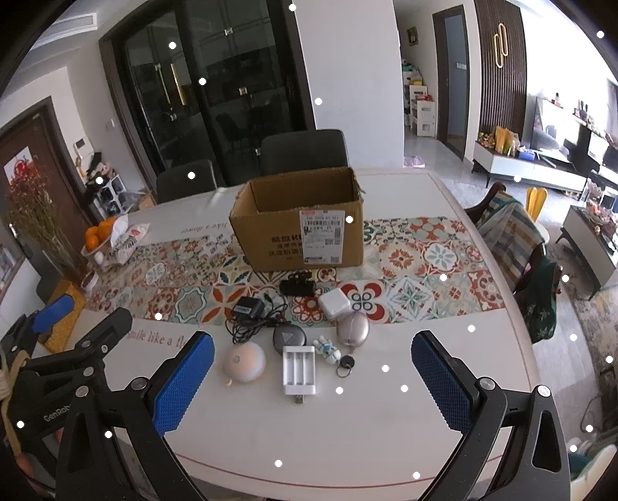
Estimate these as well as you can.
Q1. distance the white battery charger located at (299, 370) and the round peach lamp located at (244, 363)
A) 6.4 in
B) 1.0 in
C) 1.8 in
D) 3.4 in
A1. D

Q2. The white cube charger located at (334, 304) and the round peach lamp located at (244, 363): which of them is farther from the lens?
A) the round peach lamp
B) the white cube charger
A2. B

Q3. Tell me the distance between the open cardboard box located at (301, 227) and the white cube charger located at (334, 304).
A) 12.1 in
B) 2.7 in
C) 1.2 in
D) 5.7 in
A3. D

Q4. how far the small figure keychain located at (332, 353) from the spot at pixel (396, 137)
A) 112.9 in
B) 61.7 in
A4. B

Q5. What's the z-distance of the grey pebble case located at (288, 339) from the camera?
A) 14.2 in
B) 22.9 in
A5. A

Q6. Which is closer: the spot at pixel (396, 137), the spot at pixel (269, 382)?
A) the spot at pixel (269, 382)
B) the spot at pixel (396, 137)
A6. A

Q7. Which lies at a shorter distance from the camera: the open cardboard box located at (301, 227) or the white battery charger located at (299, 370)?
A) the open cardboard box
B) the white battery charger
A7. B

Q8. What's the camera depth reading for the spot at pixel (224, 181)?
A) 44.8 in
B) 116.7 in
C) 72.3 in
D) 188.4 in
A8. C

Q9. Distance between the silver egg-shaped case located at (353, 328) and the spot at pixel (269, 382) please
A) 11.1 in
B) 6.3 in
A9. B

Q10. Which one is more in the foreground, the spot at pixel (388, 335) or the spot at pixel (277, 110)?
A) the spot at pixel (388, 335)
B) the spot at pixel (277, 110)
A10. A

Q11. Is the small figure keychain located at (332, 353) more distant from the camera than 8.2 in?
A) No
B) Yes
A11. B

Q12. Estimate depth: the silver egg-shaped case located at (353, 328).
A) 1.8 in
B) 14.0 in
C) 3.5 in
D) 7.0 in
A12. B

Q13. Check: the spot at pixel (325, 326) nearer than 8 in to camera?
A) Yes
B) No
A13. B

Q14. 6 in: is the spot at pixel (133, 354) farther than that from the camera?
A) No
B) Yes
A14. B

